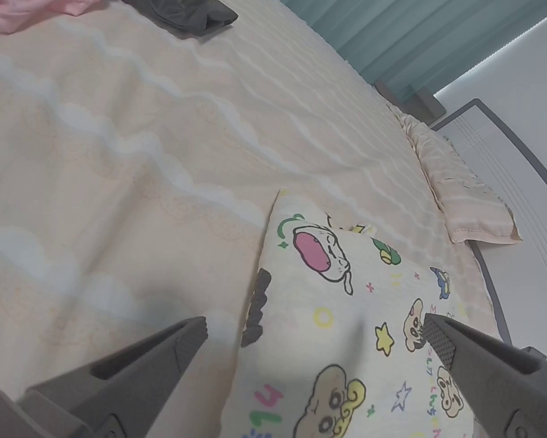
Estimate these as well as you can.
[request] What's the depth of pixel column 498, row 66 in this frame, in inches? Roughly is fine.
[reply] Close to 33 inches.
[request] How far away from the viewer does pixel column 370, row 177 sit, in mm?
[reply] Looks like 330 millimeters.
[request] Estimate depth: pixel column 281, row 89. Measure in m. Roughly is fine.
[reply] It's 0.29 meters away.
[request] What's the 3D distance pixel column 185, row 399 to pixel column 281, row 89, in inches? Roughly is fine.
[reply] Somewhere around 13 inches.
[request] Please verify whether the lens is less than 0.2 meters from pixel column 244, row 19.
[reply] nope
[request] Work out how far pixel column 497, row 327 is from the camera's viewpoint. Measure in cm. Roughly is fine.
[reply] Looks like 53 centimeters.
